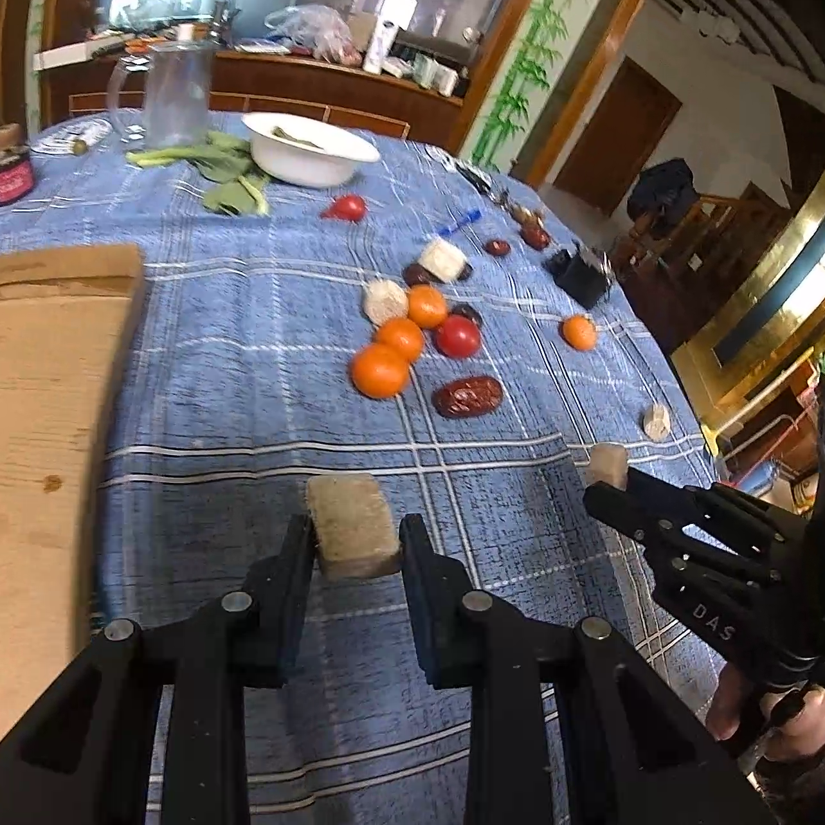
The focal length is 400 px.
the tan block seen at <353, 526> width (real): 2 cm
